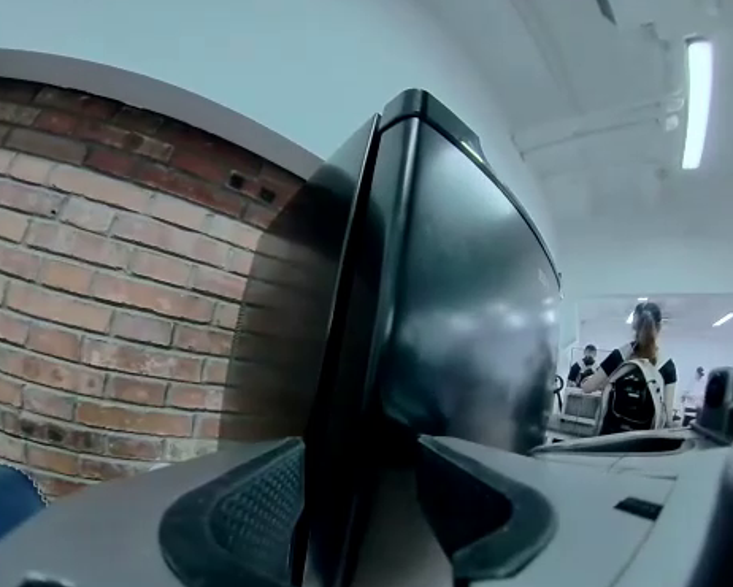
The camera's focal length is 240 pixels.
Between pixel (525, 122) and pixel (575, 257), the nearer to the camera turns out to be pixel (525, 122).
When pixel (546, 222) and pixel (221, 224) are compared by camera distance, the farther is pixel (546, 222).
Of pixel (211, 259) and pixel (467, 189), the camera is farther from pixel (211, 259).
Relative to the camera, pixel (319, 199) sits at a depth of 156 mm.
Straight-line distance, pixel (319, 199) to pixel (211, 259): 404 mm.
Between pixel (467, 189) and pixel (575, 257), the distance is 3319 mm.
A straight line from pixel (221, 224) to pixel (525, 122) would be 2054 mm long.
